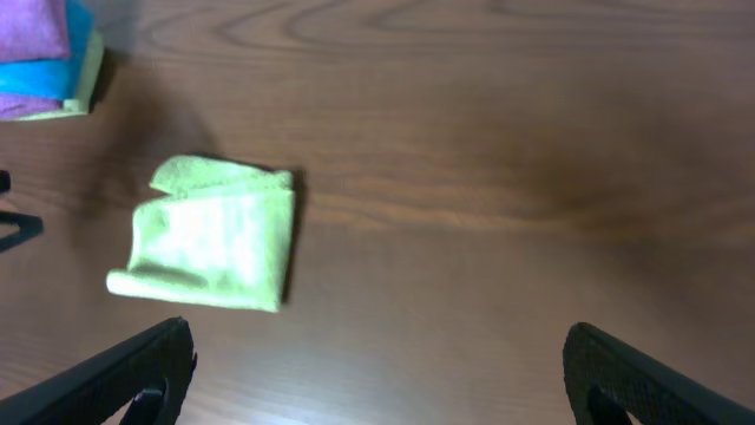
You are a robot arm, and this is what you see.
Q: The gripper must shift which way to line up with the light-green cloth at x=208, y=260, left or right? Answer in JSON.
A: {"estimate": "left"}
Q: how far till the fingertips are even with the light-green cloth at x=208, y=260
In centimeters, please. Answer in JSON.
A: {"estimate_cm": 23.2}
